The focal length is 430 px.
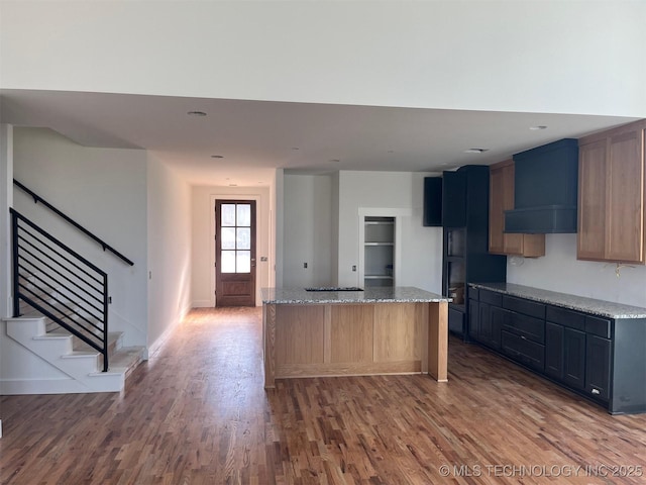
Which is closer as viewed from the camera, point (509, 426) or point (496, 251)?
point (509, 426)

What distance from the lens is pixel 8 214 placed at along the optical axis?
150 inches

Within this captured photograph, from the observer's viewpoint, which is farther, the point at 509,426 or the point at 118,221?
the point at 118,221

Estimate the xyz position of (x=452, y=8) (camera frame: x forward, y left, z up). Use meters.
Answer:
(3.21, -0.98, 1.76)

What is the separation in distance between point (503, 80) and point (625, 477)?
282 cm

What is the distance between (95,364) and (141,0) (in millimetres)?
3130

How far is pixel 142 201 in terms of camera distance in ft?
16.3

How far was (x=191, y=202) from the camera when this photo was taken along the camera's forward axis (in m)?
8.38

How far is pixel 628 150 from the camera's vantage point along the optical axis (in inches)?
144

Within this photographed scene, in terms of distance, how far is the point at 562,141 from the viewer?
4227mm

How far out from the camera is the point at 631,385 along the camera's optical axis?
3.55m

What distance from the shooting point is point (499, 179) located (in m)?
5.66

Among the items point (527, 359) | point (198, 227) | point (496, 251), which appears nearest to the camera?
point (527, 359)

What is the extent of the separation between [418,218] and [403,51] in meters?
3.63

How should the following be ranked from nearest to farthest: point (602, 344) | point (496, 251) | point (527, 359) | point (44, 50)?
point (44, 50) < point (602, 344) < point (527, 359) < point (496, 251)

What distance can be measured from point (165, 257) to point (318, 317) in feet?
8.98

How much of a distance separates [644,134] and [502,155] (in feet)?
5.57

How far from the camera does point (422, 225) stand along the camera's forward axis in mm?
6562

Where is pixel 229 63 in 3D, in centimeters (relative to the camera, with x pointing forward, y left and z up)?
(304, 67, 128)

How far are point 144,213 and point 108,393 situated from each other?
2.01m

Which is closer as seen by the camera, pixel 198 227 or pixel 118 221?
pixel 118 221

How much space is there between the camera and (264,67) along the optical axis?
3.07 m

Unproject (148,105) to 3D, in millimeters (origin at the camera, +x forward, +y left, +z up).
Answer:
(3223, 1319, 1036)
